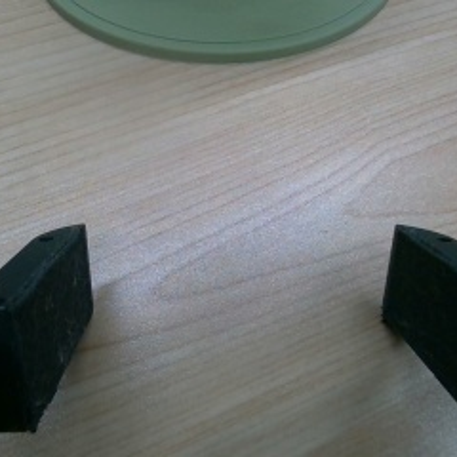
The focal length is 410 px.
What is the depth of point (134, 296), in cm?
10.6
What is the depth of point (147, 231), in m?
0.115
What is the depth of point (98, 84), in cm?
14.3
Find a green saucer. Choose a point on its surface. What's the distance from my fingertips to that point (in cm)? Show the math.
Where the fingertips would meet: at (233, 256), depth ≈ 11.4 cm
Green saucer: at (204, 31), depth ≈ 15.1 cm
Forward = object depth - fingertip depth = 15.1 - 11.4 = 3.7 cm
Right of the fingertips ≈ -0.7 cm
Down from the fingertips ≈ -8.0 cm
Total distance = sqrt(forward^2 + right^2 + down^2) = sqrt(3.7^2 + (-0.7)^2 + (-8.0)^2) = 8.8 cm
